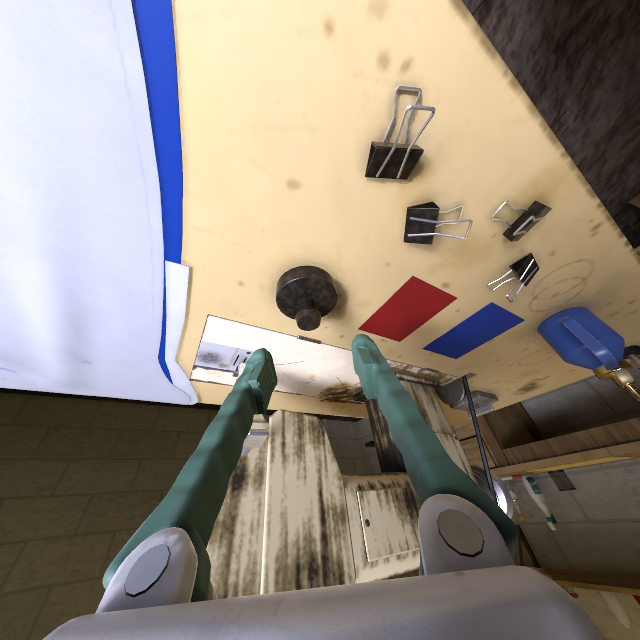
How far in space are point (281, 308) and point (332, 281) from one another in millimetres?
60

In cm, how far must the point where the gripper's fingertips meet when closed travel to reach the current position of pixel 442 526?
12.6

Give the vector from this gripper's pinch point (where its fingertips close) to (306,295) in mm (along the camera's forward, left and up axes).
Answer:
(50, 9, 57)

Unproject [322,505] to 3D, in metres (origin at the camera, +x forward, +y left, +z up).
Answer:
(0.244, -0.003, -0.201)

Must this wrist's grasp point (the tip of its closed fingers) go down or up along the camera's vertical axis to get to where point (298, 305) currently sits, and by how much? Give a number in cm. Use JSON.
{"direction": "up", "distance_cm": 4.7}

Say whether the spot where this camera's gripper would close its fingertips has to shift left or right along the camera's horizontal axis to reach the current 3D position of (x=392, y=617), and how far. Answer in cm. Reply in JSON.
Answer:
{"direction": "right", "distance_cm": 1.7}

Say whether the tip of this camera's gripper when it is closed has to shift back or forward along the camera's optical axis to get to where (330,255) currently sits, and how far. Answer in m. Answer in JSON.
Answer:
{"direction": "forward", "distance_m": 0.041}

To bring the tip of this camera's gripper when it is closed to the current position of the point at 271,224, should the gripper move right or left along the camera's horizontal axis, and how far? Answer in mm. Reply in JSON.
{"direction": "left", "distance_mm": 35}

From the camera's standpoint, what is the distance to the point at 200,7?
106mm

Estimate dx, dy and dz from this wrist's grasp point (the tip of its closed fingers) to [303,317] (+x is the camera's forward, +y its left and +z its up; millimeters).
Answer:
(32, 10, 35)

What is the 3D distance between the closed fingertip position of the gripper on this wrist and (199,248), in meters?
0.140

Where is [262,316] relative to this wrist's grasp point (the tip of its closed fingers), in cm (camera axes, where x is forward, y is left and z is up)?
(9.6, 6.4, 3.6)

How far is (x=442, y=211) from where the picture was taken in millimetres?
189

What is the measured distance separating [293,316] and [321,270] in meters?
0.060

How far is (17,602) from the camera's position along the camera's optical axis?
51.17 inches

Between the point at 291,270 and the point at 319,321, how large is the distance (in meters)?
0.057

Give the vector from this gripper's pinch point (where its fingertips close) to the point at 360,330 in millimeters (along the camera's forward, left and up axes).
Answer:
(135, -61, 18)

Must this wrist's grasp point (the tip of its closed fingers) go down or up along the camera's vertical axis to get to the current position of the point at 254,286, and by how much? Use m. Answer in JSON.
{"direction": "up", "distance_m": 0.067}

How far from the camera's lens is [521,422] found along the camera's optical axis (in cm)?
159.7

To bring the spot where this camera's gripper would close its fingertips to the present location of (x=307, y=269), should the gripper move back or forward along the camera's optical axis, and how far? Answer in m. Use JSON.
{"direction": "forward", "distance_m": 0.043}
